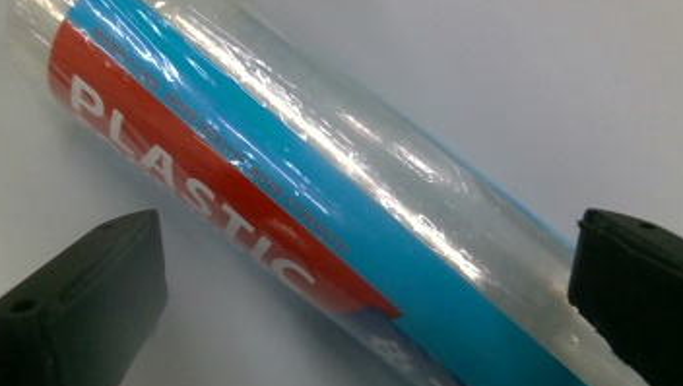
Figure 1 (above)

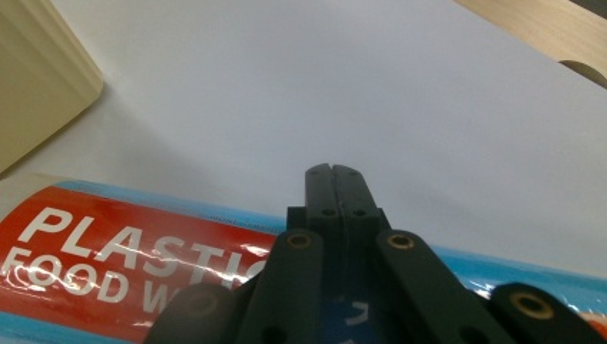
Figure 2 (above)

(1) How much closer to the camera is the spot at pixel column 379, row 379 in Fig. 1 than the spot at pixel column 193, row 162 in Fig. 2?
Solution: 2.3 centimeters.
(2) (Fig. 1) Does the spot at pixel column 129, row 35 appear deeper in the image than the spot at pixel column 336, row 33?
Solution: No.
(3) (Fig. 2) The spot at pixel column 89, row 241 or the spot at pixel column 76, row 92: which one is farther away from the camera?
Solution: The spot at pixel column 76, row 92.
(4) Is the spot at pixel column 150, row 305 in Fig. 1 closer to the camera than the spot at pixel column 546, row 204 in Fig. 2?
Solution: Yes.
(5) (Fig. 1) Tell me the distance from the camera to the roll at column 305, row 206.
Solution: About 11.0 centimeters.
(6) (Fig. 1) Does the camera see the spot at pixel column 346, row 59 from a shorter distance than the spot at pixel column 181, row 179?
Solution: No.
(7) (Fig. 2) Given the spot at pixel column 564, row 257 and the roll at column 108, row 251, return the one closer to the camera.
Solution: The roll at column 108, row 251.
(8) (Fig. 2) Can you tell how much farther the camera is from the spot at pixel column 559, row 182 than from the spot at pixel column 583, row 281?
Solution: About 5.9 centimeters.
